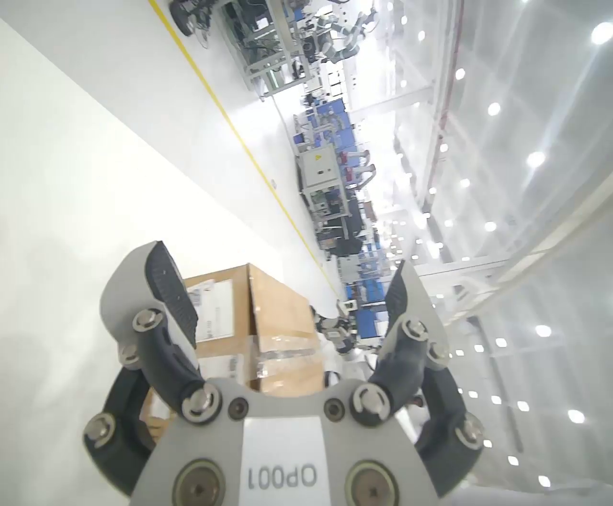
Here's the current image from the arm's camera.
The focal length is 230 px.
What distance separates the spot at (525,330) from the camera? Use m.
about 5.482 meters
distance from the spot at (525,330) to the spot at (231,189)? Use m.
about 7.861 meters
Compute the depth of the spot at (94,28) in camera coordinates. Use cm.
about 98.3 centimeters
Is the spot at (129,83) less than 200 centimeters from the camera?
yes
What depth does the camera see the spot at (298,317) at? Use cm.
about 44.1 centimeters
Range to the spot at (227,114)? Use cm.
about 231.0 centimeters
